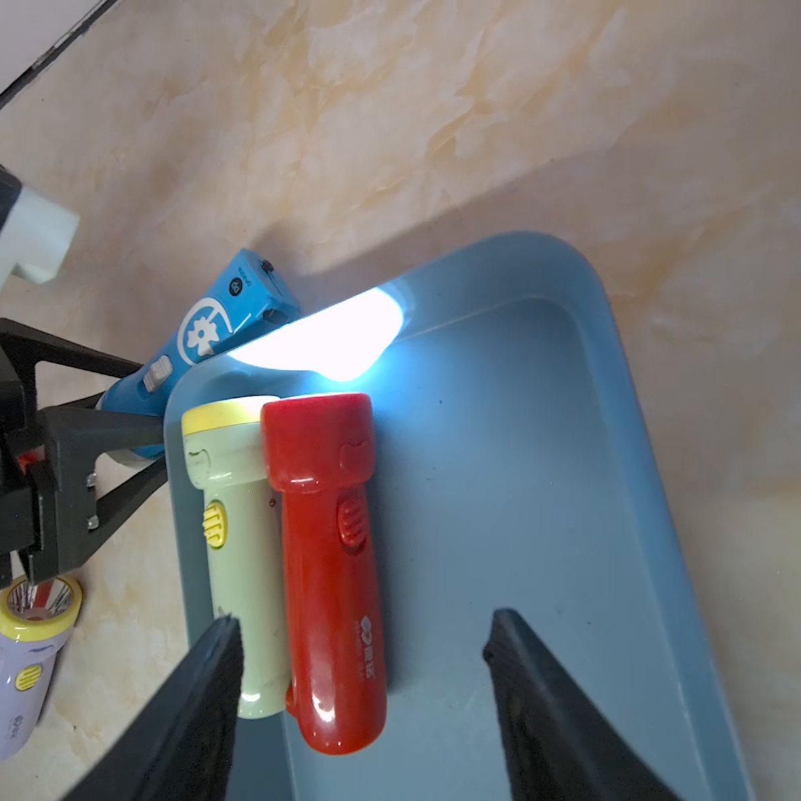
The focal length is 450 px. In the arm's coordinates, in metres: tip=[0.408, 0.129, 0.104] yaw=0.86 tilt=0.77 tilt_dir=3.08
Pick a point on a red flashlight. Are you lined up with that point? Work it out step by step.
Red flashlight: pixel (317, 432)
Where the gripper would land, going straight down: (490, 554)
Offset right in the picture ≈ -0.052 m
Offset up in the picture ≈ 0.044 m
Picture right, in the arm's axes = (cos(yaw), sin(yaw)) = (cos(0.86), sin(0.86)) = (0.652, 0.758)
Picture up, in the arm's axes = (-sin(yaw), cos(yaw)) = (-0.758, 0.652)
Move = offset right × picture right + offset up × picture up = -0.052 × (0.652, 0.758) + 0.044 × (-0.758, 0.652) = (-0.067, -0.011) m
New position = tip + move = (0.408, 0.129) + (-0.067, -0.011) = (0.341, 0.118) m
Length of the move = √((-0.067)² + (-0.011)²) = 0.068 m
Lined up (within 0.02 m)? 0.068 ≥ 0.02, so no
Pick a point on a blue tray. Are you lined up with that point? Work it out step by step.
Blue tray: pixel (517, 498)
Where the gripper would land, going straight down: (490, 554)
Offset right in the picture ≈ 0.011 m
Offset up in the picture ≈ 0.020 m
Picture right, in the arm's axes = (cos(yaw), sin(yaw)) = (cos(0.86), sin(0.86)) = (0.652, 0.758)
Picture up, in the arm's axes = (-sin(yaw), cos(yaw)) = (-0.758, 0.652)
Move = offset right × picture right + offset up × picture up = 0.011 × (0.652, 0.758) + 0.020 × (-0.758, 0.652) = (-0.008, 0.021) m
New position = tip + move = (0.408, 0.129) + (-0.008, 0.021) = (0.400, 0.150) m
Length of the move = √((-0.008)² + 0.021²) = 0.022 m
Lined up (within 0.02 m)? 0.022 ≥ 0.02, so no
